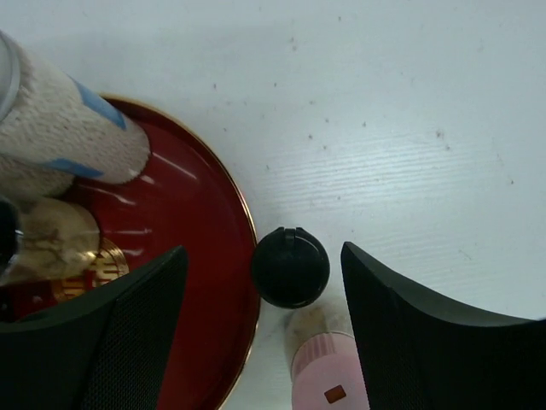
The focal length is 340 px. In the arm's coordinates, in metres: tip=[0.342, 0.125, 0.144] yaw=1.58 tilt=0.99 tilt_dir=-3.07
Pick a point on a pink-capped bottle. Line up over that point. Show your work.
Pink-capped bottle: at (328, 376)
Spot straight below the gripper: (269, 250)
Offset right in the image ≈ 0.028 m
Offset up in the image ≈ -0.061 m
Image right, in the arm's axes = (cos(yaw), sin(yaw)) = (cos(1.58), sin(1.58)) = (-0.009, 1.000)
Image up, in the arm's axes = (-sin(yaw), cos(yaw)) = (-1.000, -0.009)
Move = offset right × image right + offset up × image up = 0.028 × (-0.009, 1.000) + (-0.061) × (-1.000, -0.009) = (0.061, 0.029) m
Goal = tip + move = (0.342, 0.125) + (0.061, 0.029) = (0.403, 0.154) m
Distance to move = √(0.061² + 0.029²) = 0.068 m
Lined up before moving (within 0.02 m)? 0.068 ≥ 0.02, so no
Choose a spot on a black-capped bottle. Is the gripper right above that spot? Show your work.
Black-capped bottle: at (290, 266)
Spot straight below the gripper: (269, 250)
Offset right in the image ≈ 0.010 m
Offset up in the image ≈ -0.008 m
Image right, in the arm's axes = (cos(yaw), sin(yaw)) = (cos(1.58), sin(1.58)) = (-0.009, 1.000)
Image up, in the arm's axes = (-sin(yaw), cos(yaw)) = (-1.000, -0.009)
Move = offset right × image right + offset up × image up = 0.010 × (-0.009, 1.000) + (-0.008) × (-1.000, -0.009) = (0.008, 0.010) m
Goal = tip + move = (0.342, 0.125) + (0.008, 0.010) = (0.350, 0.135) m
Distance to move = √(0.008² + 0.010²) = 0.013 m
Lined up (within 0.02 m)? 0.013 < 0.02, so yes
